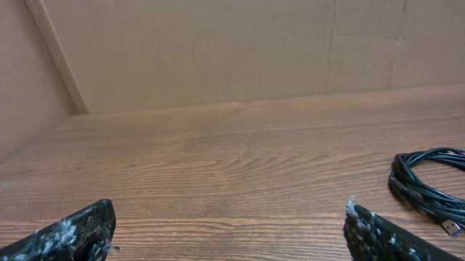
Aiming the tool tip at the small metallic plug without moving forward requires 230 mm to the right and 127 mm down.
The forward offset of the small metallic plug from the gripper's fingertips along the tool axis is 106 mm.
